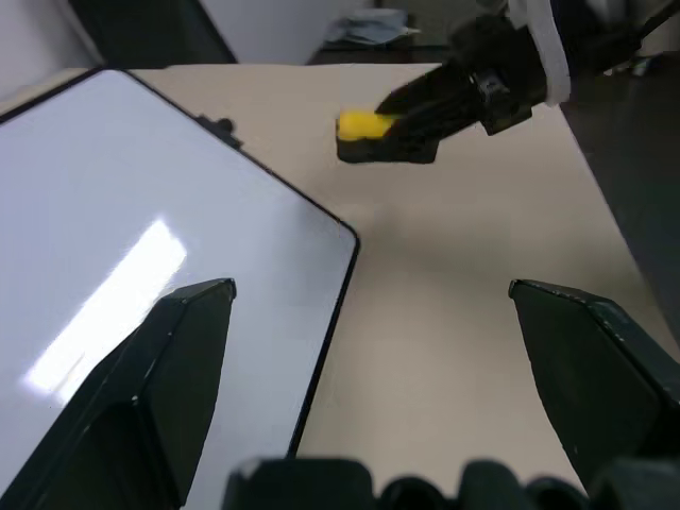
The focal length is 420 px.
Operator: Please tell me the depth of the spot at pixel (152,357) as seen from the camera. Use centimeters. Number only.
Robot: 6.3
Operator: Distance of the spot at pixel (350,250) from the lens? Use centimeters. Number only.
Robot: 30.0
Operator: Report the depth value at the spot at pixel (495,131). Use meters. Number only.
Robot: 0.240
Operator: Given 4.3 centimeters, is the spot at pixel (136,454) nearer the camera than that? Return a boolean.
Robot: false
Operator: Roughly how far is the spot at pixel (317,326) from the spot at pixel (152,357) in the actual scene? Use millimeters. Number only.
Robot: 183
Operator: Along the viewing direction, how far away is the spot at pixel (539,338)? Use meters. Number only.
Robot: 0.091
